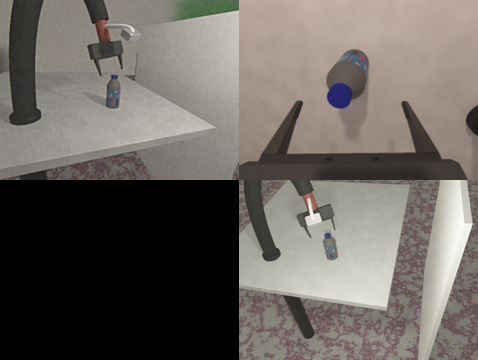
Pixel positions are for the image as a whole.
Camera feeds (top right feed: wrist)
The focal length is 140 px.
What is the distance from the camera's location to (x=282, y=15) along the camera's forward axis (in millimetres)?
265

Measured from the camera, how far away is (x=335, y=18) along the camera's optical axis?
25.6 centimetres

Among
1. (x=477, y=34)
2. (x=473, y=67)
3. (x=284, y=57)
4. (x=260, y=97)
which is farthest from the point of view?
(x=260, y=97)

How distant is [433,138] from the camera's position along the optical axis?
1.184 ft

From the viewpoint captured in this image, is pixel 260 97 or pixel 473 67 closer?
pixel 473 67

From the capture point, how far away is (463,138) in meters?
0.350

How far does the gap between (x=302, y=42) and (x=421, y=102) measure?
0.284m

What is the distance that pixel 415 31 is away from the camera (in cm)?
25.0

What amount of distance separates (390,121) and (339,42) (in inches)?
8.70

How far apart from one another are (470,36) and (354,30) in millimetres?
204

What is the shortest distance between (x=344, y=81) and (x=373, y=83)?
0.454 feet

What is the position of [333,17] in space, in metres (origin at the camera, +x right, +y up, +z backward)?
(-0.046, 0.132, -0.255)

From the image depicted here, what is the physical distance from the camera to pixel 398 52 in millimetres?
271

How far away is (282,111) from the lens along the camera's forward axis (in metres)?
0.380

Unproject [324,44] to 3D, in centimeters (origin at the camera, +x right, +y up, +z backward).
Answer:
(-6.8, 9.1, -28.0)

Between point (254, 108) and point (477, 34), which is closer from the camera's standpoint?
point (477, 34)

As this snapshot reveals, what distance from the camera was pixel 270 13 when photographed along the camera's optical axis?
0.266 m

